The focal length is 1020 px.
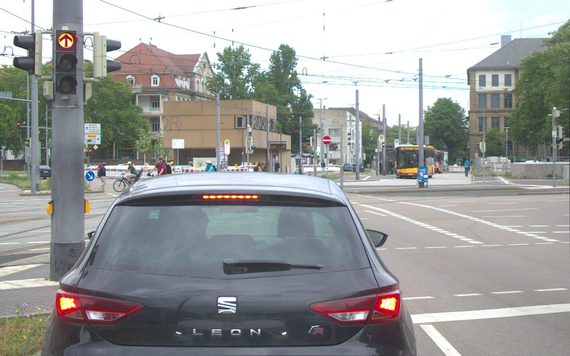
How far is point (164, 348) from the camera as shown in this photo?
4.17 m

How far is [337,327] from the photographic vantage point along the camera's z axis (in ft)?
14.2

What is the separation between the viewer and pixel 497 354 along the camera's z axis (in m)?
8.25

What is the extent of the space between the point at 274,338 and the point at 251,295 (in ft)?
0.65

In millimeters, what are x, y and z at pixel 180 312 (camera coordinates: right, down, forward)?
(-423, 567, 4194)

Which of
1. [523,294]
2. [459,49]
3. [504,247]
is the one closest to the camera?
[523,294]

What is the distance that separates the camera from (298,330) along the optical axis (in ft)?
13.6

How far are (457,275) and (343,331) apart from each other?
10384mm

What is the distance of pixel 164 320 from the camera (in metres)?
4.20

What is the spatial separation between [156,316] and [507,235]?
64.1ft

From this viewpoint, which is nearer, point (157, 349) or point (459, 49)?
point (157, 349)

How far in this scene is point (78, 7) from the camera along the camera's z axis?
12.9 m

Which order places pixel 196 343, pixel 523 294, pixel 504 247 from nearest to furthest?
pixel 196 343, pixel 523 294, pixel 504 247

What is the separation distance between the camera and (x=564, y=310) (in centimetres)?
1092

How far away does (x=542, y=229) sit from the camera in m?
24.7

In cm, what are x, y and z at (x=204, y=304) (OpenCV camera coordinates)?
(-32, 53, 420)

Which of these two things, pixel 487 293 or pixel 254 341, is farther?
pixel 487 293

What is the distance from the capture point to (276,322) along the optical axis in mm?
4141

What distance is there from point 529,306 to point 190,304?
25.8ft

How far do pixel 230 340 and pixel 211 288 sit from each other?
0.84ft

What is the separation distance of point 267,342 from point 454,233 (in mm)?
19152

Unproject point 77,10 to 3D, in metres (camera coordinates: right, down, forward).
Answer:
(-2.61, -2.06, 12.91)

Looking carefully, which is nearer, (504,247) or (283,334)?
(283,334)
